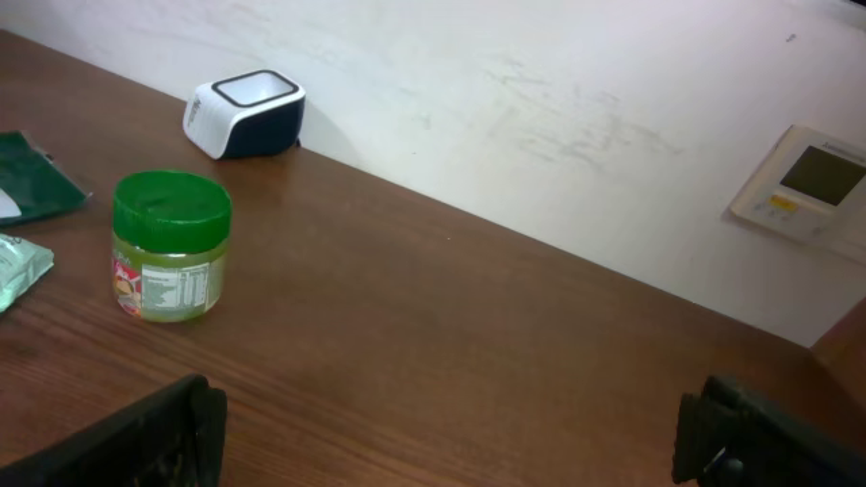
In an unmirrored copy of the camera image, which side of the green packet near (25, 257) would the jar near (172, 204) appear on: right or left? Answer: right
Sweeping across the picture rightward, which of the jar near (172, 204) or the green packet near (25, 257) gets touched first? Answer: the green packet
